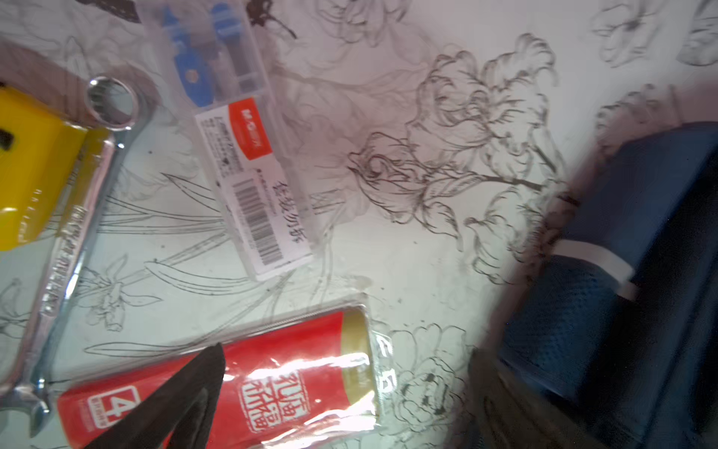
Work out whether the spot at [478, 402] or the spot at [628, 421] is the more distant one. Reply in plain English. -> I think the spot at [628, 421].
am i right that the spot at [264, 118] is further from camera than the spot at [349, 315] -> No.
How much distance lies between the spot at [478, 402] and the spot at [591, 308], point to point? Reply in plain English. -> approx 4 inches
Please tell me the depth of the spot at [591, 308] as seen from the camera. Reply in plain English. -> Close to 5 inches.
Checking: how far is the spot at [607, 326] from my camera right now? Reply in plain English. -> 5 inches.
Please tell me the depth of the spot at [138, 228] as seen from the camera. Reply in plain English. -> It's 5 inches away.
